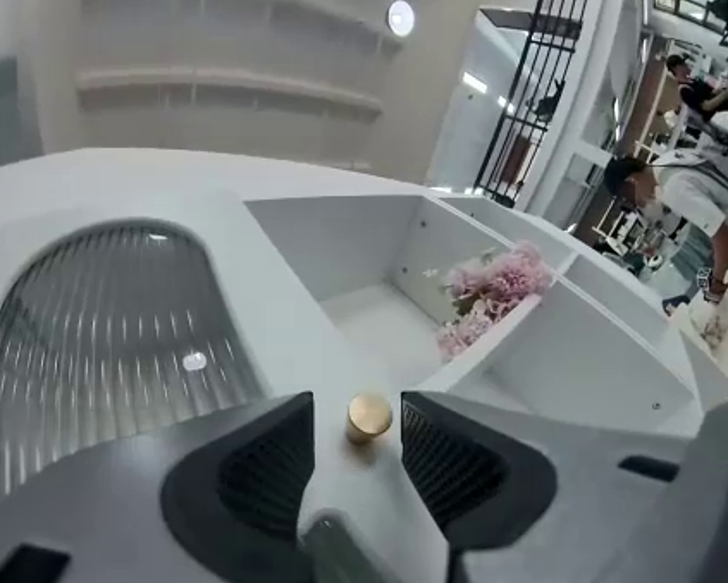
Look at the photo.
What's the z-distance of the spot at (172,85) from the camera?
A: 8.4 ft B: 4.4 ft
A
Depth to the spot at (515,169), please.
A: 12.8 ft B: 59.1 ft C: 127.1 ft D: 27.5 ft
A
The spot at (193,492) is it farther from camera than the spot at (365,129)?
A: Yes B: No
B
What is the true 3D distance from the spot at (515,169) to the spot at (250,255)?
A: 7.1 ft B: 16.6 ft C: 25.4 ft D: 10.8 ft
B
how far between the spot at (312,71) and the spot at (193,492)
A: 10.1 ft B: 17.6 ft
B
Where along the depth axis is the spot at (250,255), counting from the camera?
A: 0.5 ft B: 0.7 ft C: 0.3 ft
B
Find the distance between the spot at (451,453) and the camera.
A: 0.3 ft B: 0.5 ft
A
